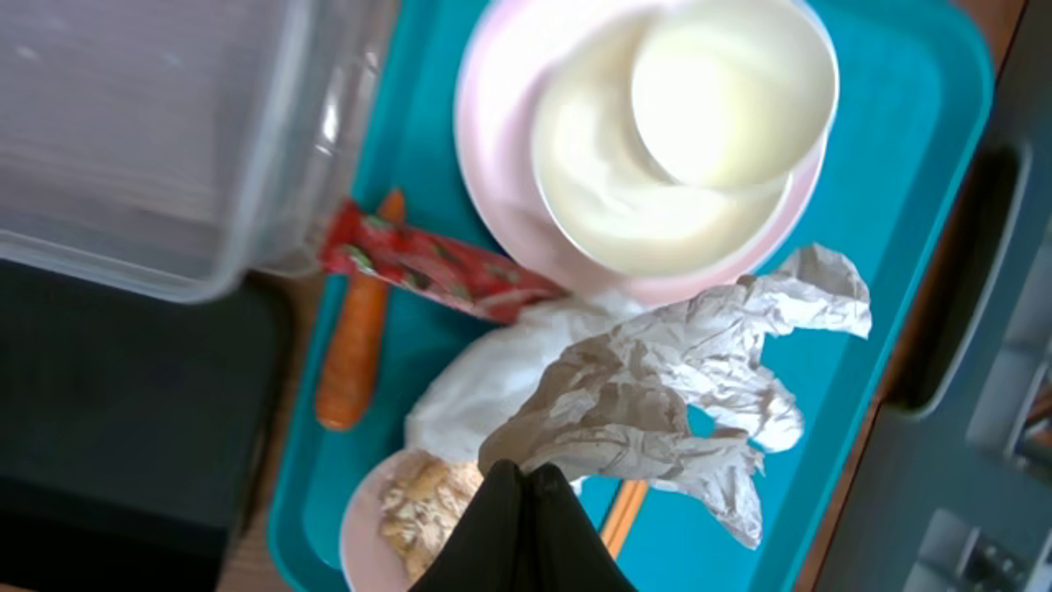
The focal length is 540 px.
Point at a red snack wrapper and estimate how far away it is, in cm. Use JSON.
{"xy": [447, 270], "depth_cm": 23.2}
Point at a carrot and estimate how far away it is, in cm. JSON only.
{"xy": [341, 400], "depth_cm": 27.0}
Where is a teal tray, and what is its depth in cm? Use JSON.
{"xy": [911, 48], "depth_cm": 27.8}
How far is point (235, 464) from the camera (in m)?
0.304
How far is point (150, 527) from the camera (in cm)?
30.8
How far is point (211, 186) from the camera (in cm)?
27.8
